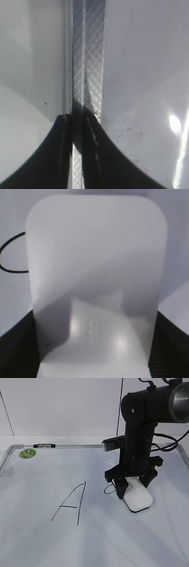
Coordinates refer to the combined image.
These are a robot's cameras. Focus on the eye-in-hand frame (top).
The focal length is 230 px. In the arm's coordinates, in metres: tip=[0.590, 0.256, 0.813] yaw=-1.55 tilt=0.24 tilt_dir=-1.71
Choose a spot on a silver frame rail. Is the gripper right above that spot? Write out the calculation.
Silver frame rail: pixel (88, 36)
Going straight down, the gripper lands at: (70, 121)
Error right in the picture ≈ 0.009 m
Error up in the picture ≈ 0.050 m
Picture right, in the arm's axes = (cos(yaw), sin(yaw)) = (cos(-1.55), sin(-1.55)) = (0.021, -1.000)
Picture up, in the arm's axes = (-sin(yaw), cos(yaw)) = (1.000, 0.021)
Move = error right × picture right + error up × picture up = 0.009 × (0.021, -1.000) + 0.050 × (1.000, 0.021) = (0.050, -0.008) m
Goal = tip + move = (0.590, 0.256) + (0.050, -0.008) = (0.640, 0.248) m
Length of the move = √(0.050² + (-0.008)²) = 0.051 m
Lined up (within 0.02 m)? 0.051 ≥ 0.02, so no
